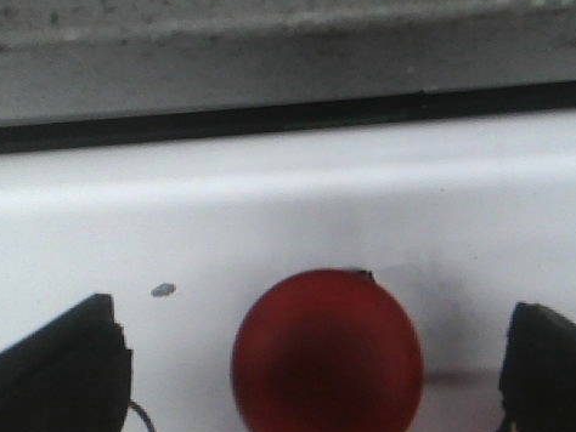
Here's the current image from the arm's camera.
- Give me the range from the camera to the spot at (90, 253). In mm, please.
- 204 millimeters
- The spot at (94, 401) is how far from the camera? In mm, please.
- 99 millimeters
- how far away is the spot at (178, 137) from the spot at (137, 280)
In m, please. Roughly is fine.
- 0.05 meters
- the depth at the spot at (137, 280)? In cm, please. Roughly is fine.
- 20 centimeters
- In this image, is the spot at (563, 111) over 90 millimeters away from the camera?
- yep
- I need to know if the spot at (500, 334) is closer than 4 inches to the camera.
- nope
